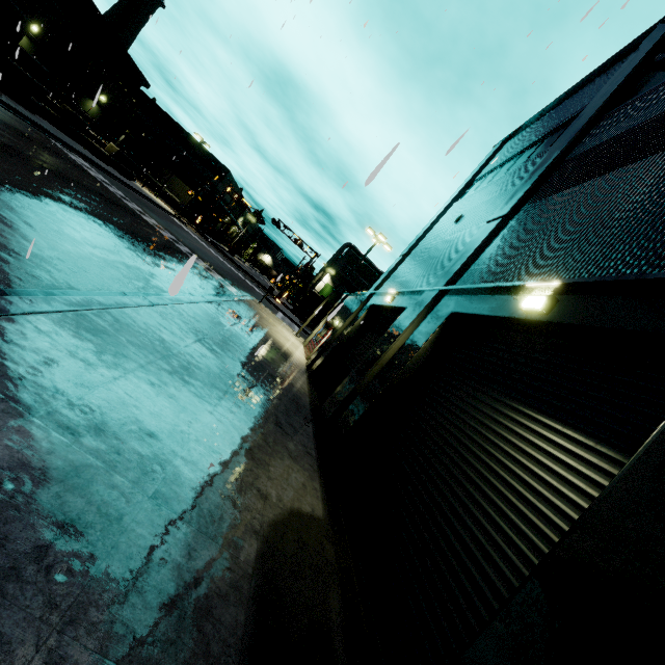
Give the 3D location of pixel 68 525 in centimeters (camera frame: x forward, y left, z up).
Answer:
(240, 191, -139)

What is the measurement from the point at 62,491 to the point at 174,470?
1178 millimetres

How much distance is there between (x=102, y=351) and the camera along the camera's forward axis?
4.58 m

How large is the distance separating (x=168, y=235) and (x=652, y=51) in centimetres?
2438

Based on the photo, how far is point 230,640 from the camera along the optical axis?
2.55 meters

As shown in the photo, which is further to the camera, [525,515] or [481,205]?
[481,205]

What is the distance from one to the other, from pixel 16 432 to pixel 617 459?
5239 millimetres

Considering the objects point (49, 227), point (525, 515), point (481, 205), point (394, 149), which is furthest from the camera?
point (481, 205)

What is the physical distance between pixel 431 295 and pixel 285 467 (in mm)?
5635

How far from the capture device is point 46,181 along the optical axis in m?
11.2

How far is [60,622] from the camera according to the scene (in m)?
1.93

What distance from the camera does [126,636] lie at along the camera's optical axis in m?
2.10

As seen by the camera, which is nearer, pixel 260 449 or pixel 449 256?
pixel 260 449

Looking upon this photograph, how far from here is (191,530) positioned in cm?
316

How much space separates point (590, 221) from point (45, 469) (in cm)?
777

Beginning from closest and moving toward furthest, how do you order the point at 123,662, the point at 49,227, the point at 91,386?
the point at 123,662 → the point at 91,386 → the point at 49,227

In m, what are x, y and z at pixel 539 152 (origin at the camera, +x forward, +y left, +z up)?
(11.22, -6.99, 6.08)

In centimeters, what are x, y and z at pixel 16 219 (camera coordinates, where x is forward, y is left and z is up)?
(685, 652, 232)

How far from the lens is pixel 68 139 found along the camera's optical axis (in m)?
24.6

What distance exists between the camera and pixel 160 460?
11.9 ft

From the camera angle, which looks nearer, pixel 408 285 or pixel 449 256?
pixel 449 256

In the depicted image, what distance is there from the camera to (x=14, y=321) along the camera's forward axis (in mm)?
3789

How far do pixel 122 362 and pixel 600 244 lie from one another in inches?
282
